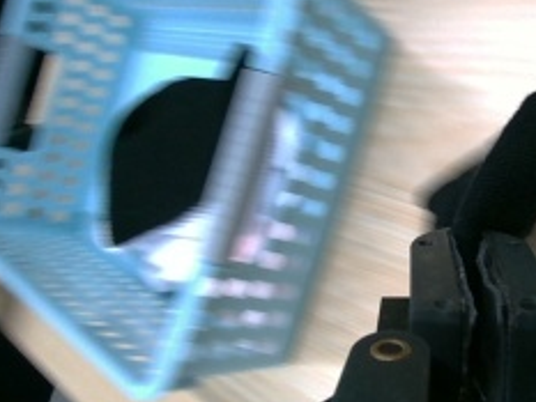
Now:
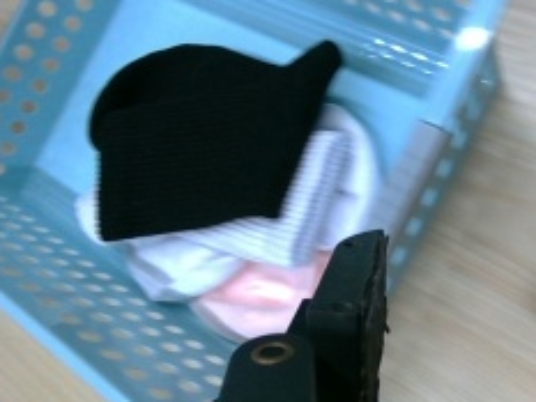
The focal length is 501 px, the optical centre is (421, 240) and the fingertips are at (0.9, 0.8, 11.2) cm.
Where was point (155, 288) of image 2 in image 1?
[154, 280]
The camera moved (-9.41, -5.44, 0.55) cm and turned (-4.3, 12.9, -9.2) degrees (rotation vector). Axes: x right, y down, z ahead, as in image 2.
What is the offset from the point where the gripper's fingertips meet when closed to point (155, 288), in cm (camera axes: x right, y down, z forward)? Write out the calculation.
Same point in image 1: (154, 280)
Lens distortion: small
Without the rotation = (154, 280) rotated by (4.3, -12.9, 9.2) degrees = (-14, 185)
Disparity in x = -14 - 155 = -169 px
Pixels from centre = -14 - 421 = -435 px
Depth = (focal length * move right - pixels from centre * move ahead) / disparity = (501 * (-9.41) - (-435) * 0.55) / (-169) = (-4714.41 - (-239.25)) / (-169) = -4475.16 / (-169) = 26.5 cm
Right of the camera = (x - centre x) * depth / focal length = (155 - 421) * 26.5 / 501 = -14.1 cm
Down from the camera = (y - centre y) * depth / focal length = (288 - 240) * 26.5 / 501 = 2.5 cm
From the fingertips = (right, down, depth) - fingertips = (-14.1, 2.5, 26.5) - (0.9, 0.8, 11.2) = (-15.0, 1.7, 15.3) cm
Would closing now pinch that exact spot? no
